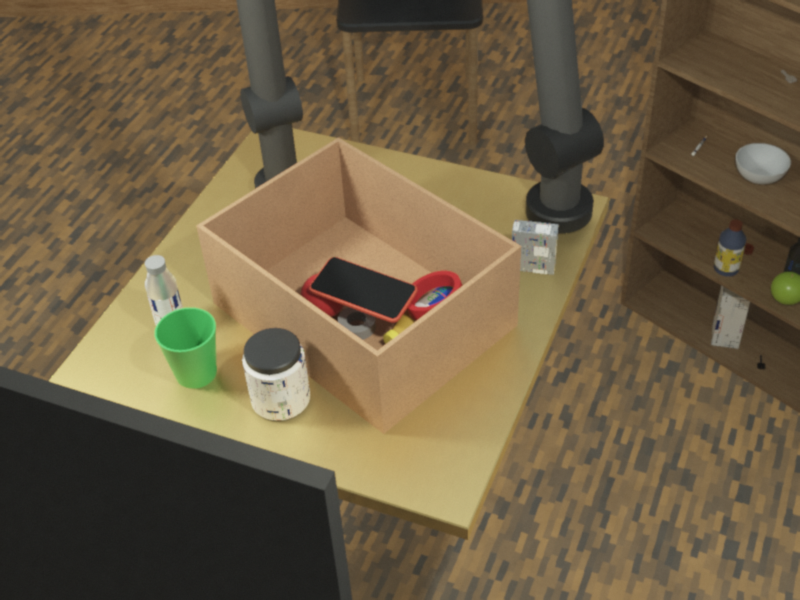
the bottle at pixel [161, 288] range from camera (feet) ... 5.7
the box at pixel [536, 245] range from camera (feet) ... 6.1
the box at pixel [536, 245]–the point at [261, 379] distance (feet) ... 1.7
